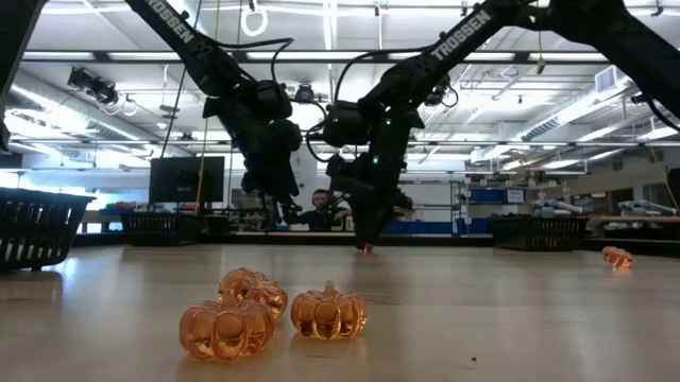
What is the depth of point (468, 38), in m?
0.494
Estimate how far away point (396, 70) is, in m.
0.511
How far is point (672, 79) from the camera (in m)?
0.399
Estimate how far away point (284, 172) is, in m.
0.553
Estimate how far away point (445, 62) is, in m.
0.506
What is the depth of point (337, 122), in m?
0.548
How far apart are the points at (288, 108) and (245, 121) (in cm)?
10.5
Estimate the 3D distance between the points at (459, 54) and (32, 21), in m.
0.561
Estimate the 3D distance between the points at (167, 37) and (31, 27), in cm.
16.3
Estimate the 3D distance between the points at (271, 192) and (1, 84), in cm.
35.8
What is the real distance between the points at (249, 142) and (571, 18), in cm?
48.6
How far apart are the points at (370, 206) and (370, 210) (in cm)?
2.3
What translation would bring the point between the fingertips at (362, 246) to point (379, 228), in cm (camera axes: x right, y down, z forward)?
2.7, -2.8, 0.3
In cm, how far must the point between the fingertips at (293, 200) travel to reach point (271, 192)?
4.4
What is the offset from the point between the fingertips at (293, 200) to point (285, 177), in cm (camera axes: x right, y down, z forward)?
-1.0, -3.6, -2.6
